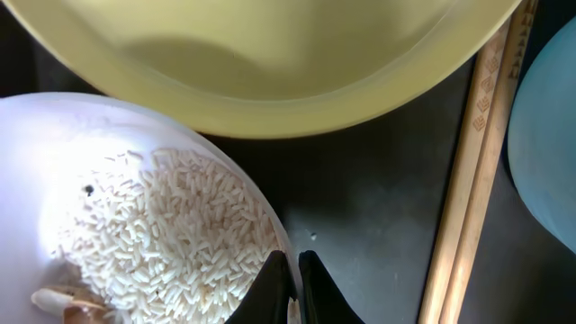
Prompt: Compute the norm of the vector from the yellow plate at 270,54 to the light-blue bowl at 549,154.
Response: ~0.096 m.

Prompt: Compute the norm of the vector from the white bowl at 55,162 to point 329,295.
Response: ~0.103 m.

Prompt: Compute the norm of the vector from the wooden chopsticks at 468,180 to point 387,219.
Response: ~0.036 m.

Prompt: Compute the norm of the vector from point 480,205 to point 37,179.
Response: ~0.167 m.

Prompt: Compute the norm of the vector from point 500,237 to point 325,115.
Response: ~0.093 m.

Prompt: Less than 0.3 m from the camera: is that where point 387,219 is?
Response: Yes.

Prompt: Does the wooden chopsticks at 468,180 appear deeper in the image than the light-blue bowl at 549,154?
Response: Yes.

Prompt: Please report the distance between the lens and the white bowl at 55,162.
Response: ~0.101 m.

